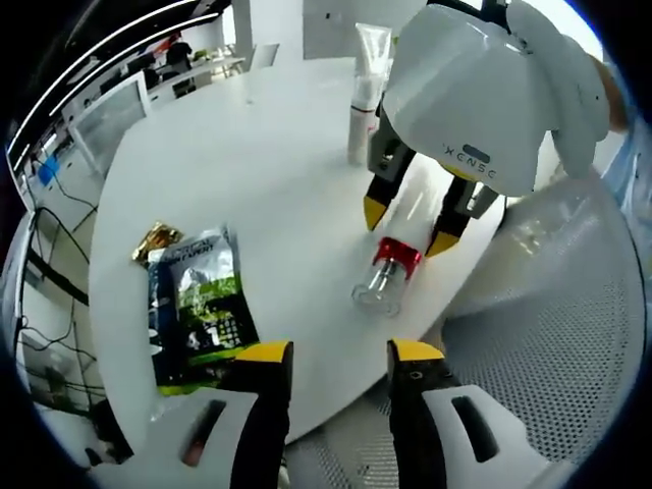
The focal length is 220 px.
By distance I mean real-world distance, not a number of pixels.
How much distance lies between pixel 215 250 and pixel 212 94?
0.73 m

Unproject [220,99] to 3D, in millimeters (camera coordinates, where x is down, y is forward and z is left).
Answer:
(-452, 496, 340)

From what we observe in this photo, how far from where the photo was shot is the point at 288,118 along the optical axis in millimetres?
363

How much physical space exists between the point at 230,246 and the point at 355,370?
0.16 m

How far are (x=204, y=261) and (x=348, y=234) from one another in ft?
0.48

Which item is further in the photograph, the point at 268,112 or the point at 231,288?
the point at 268,112

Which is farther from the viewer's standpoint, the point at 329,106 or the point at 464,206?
the point at 329,106

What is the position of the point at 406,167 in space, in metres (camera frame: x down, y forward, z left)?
(-0.055, 0.141, -0.055)

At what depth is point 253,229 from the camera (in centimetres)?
21.3

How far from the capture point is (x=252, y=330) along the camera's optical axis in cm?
15.7

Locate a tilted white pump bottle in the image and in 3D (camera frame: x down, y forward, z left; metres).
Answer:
(387, 277), at (0.025, 0.157, -0.043)

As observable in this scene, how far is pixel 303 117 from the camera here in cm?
36.4

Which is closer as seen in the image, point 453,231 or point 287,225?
point 453,231

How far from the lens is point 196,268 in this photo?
18.3 cm

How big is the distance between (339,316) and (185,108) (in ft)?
2.60

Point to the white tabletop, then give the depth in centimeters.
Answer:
(245, 173), 26.5 centimeters

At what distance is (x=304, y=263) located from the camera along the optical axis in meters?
0.19

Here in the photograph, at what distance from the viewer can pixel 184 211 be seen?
0.23m

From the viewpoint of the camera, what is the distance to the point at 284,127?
1.113ft
